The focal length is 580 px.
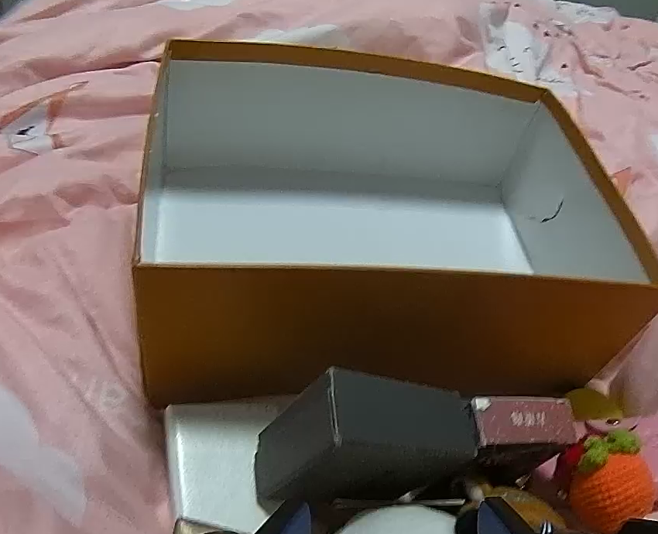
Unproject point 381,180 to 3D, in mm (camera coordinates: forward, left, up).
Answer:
(483, -43, 73)

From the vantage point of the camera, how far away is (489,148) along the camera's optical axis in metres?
0.475

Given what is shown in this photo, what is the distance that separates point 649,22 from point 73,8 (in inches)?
46.13

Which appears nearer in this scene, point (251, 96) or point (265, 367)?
point (265, 367)

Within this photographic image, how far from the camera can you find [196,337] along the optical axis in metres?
0.266

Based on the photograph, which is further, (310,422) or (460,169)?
(460,169)

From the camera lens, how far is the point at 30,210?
36.9 centimetres

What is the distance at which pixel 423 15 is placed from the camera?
2.036ft

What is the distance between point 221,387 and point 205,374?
14 mm

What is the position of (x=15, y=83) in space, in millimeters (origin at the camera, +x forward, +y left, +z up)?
(494, 309, 193)

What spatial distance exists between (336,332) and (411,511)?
0.323ft

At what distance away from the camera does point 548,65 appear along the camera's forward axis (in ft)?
2.545

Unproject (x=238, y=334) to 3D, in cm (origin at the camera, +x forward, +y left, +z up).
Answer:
(27.0, 4.3, -3.1)

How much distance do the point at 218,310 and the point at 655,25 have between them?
131.5 centimetres

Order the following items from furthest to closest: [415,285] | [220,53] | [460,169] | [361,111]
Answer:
[460,169], [361,111], [220,53], [415,285]

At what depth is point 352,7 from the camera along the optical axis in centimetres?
61.9

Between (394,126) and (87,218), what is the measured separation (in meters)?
0.240

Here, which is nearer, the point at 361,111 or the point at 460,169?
the point at 361,111

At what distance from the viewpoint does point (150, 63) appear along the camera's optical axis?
570 mm

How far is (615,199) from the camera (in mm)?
356

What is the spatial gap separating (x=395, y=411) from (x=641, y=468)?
127mm

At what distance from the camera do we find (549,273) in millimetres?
425

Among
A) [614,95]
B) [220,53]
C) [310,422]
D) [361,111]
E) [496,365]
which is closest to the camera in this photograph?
[310,422]
